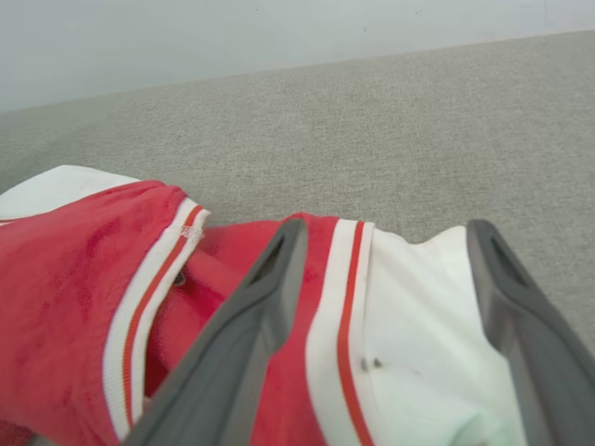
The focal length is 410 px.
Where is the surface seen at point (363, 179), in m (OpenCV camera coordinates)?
(0.039, -0.026, 0.232)

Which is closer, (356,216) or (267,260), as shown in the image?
(267,260)

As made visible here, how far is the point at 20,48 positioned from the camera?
583 millimetres

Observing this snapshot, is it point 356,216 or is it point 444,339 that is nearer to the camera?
point 444,339

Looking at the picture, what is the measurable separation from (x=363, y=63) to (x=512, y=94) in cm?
14.4

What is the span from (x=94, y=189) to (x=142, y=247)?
3.55 inches

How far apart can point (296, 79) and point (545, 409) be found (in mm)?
344

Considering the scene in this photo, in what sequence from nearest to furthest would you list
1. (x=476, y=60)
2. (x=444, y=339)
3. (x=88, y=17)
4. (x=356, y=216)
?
(x=444, y=339), (x=356, y=216), (x=476, y=60), (x=88, y=17)

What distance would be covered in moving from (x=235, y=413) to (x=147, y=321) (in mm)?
95

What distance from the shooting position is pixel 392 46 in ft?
1.668

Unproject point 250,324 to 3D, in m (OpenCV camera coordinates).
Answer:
(-0.009, 0.020, 0.082)

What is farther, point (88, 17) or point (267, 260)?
point (88, 17)

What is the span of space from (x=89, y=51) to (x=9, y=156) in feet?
0.909

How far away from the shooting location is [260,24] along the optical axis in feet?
1.692

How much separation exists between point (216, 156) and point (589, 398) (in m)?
0.258

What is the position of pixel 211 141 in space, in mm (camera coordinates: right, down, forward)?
(-59, -58, 300)

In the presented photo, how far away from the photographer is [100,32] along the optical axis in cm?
55.3

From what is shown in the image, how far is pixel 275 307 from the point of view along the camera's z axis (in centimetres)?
8.6

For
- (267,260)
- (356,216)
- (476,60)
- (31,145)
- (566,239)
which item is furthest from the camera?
(31,145)

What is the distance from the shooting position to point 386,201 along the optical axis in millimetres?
215

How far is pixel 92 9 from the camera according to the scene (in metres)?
0.533

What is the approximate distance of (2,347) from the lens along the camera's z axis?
0.162 meters

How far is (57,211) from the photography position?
0.227 meters
